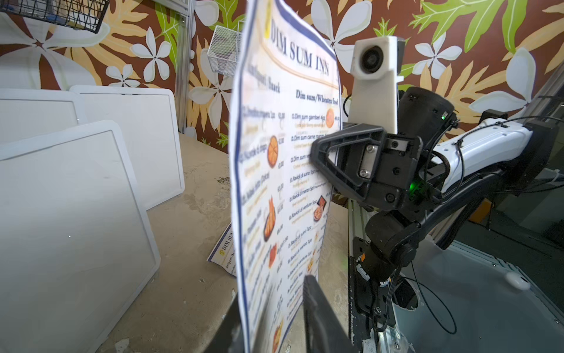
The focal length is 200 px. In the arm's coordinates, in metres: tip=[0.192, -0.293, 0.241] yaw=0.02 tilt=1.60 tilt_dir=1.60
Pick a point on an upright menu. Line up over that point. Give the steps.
Upright menu: pixel (284, 171)
Going straight down, the gripper lands at: (274, 302)
Gap right in the image ≈ -0.010 m (measured in the arm's xy plane; from this camera angle, the point appears right of the landing spot)
Gap up in the image ≈ 0.029 m
Image right, in the arm's axes = (cos(yaw), sin(yaw)) = (cos(0.02), sin(0.02)) = (1.000, 0.020)
Image up, in the arm's axes = (-sin(yaw), cos(yaw)) = (-0.020, 1.000)
Move = gap right × image right + gap up × image up = -0.010 × (1.000, 0.020) + 0.029 × (-0.020, 1.000) = (-0.011, 0.029) m
Target = tip + move = (0.192, -0.293) + (-0.011, 0.029) = (0.181, -0.264) m
Length of the move = √((-0.011)² + 0.029²) = 0.031 m
Lined up before moving (within 0.02 m)? 0.031 ≥ 0.02, so no
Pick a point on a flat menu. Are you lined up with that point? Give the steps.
Flat menu: pixel (223, 250)
Going straight down, the gripper lands at: (274, 302)
Gap right in the image ≈ -0.050 m
Gap up in the image ≈ 0.222 m
Image right, in the arm's axes = (cos(yaw), sin(yaw)) = (cos(0.02), sin(0.02)) = (1.000, 0.020)
Image up, in the arm's axes = (-sin(yaw), cos(yaw)) = (-0.020, 1.000)
Move = gap right × image right + gap up × image up = -0.050 × (1.000, 0.020) + 0.222 × (-0.020, 1.000) = (-0.054, 0.221) m
Target = tip + move = (0.192, -0.293) + (-0.054, 0.221) = (0.138, -0.072) m
Length of the move = √((-0.054)² + 0.221²) = 0.228 m
Lined up (within 0.02 m)? 0.228 ≥ 0.02, so no
